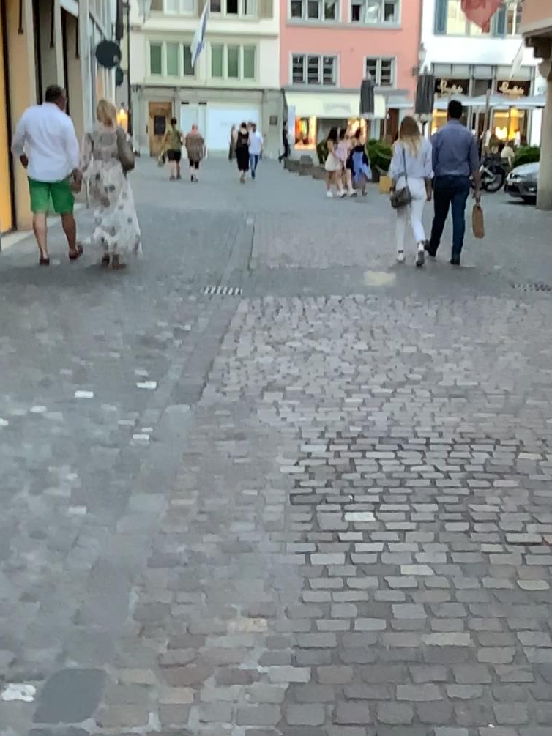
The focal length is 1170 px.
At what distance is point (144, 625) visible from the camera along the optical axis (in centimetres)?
318

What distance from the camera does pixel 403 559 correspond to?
363 cm

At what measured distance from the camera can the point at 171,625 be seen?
10.4 feet

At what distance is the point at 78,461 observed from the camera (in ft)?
15.1

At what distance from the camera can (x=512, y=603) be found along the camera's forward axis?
10.7ft
